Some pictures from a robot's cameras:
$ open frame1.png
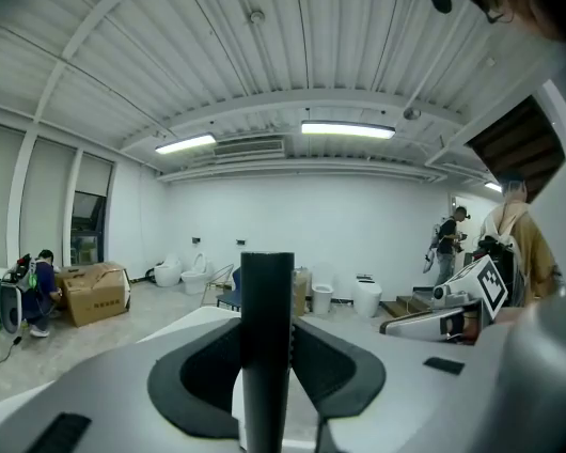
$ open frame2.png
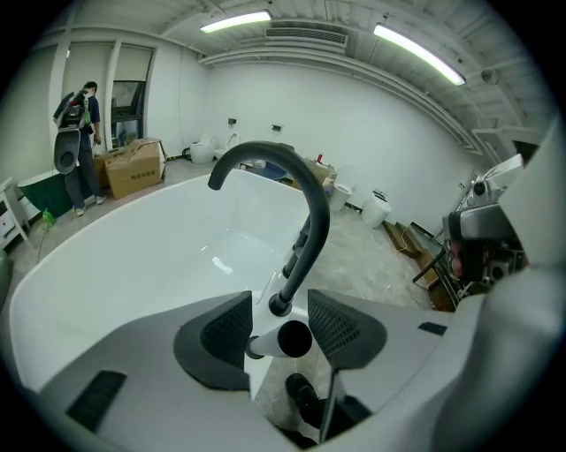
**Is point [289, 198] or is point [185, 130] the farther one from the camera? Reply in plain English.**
Probably point [185, 130].

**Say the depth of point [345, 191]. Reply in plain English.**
The depth is 7 feet.

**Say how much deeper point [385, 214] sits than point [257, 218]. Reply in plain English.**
Roughly 3 feet farther from the camera.

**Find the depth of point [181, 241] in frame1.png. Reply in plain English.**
11 feet from the camera.

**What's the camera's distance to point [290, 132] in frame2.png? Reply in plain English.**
Estimated at 8 feet.

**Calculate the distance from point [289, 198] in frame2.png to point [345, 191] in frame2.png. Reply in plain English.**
About 6 feet, straight-line.

